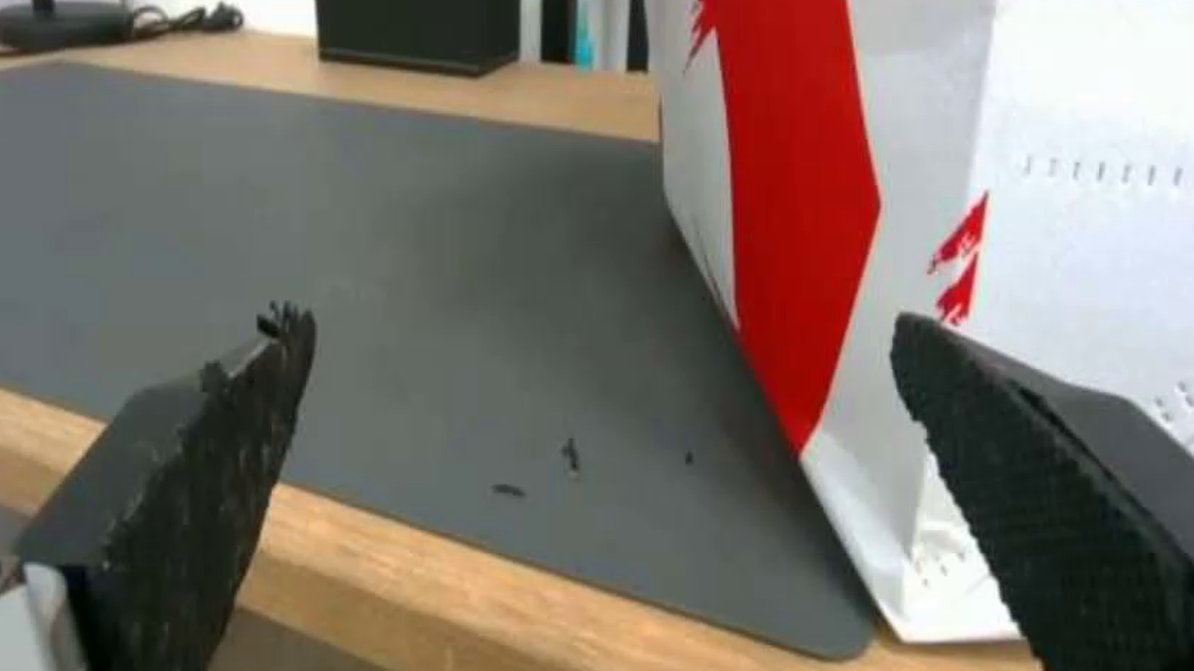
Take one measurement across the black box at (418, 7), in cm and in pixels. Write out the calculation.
Actual span ≈ 22.5 cm
Opposite edges: (318, 7), (519, 7)
Apparent span = 519 - 318 = 201 px
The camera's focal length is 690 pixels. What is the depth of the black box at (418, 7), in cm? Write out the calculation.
Depth = focal length * actual span / apparent span = 690 * 22.5 / 201 = 77.2 cm
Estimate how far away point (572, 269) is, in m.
0.390
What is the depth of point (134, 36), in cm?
85.5
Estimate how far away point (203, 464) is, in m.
0.091
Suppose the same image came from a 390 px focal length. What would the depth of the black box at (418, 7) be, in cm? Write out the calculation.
Depth = focal length * actual span / apparent span = 390 * 22.5 / 201 = 43.7 cm
